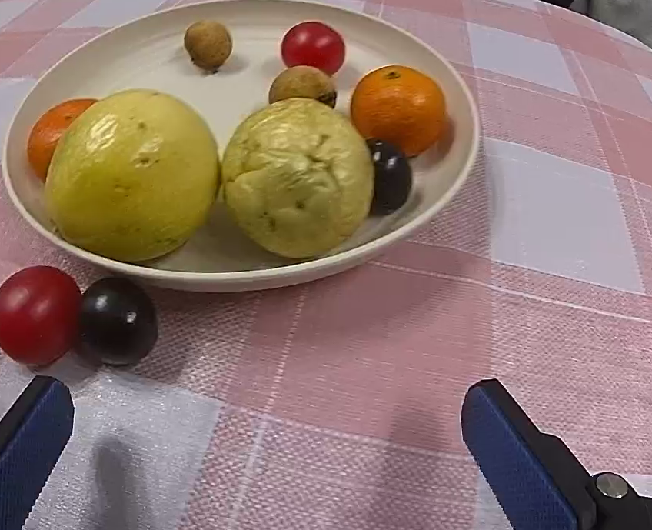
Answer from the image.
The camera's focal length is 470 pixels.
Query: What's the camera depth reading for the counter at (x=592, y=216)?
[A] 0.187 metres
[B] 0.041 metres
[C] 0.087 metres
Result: [A]
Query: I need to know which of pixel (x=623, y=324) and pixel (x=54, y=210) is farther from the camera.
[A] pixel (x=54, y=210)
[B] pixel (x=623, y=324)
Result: [B]
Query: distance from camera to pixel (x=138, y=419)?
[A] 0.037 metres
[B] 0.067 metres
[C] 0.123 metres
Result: [C]
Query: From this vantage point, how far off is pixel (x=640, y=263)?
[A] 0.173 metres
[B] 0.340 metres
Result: [A]
